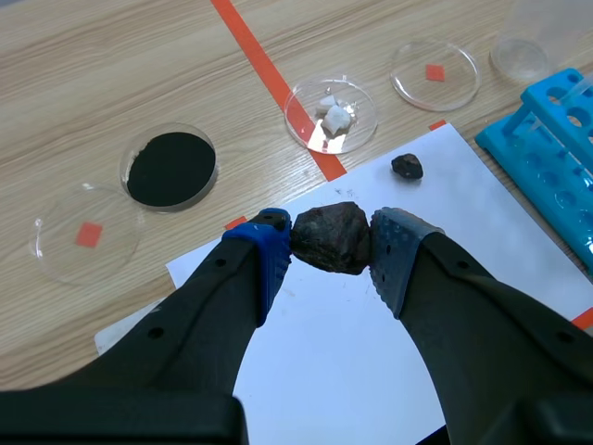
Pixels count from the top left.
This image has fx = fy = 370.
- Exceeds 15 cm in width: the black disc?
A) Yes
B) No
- B)
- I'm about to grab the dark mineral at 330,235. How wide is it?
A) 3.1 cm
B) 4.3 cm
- A)
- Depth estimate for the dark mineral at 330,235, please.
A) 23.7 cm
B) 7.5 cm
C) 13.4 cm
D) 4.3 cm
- C)
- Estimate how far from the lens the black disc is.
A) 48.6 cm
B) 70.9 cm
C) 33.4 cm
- C)
